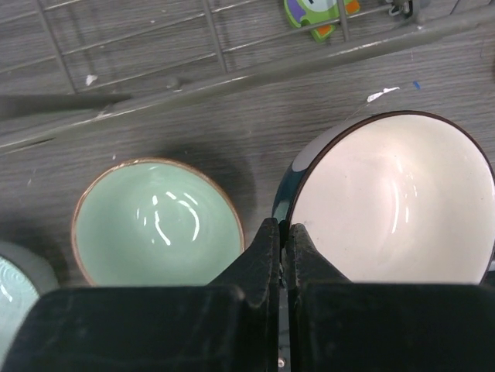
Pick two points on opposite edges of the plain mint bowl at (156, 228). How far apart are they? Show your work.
Physical size ≈ 11.3 cm
Edges: (73, 222), (239, 222)
Size in pixels = 239 - 73 = 166 px
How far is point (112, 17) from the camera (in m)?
0.25
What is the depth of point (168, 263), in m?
0.28
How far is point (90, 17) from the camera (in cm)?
25.3
